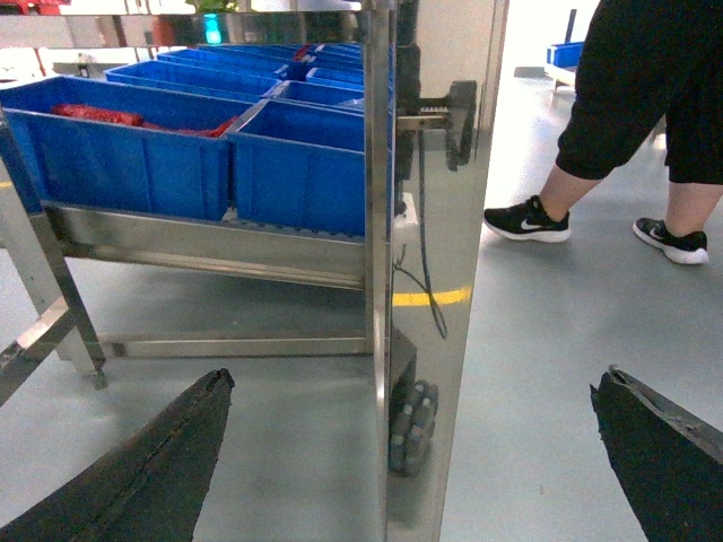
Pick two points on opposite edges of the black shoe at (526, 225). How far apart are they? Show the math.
Actual size ≈ 12.9 cm
Edges: (526, 200), (526, 239)
Size in the image = 239 - 200 = 39 px
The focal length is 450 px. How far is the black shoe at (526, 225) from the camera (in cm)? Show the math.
Distance from the camera = focal length · actual size / size in the image = 450 · 12.9 / 39 = 148.8 cm
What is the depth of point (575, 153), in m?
1.233
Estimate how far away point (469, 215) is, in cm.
19.3
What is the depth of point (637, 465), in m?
0.085
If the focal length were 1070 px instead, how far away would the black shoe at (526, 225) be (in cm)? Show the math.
Distance from the camera = focal length · actual size / size in the image = 1070 · 12.9 / 39 = 353.9 cm
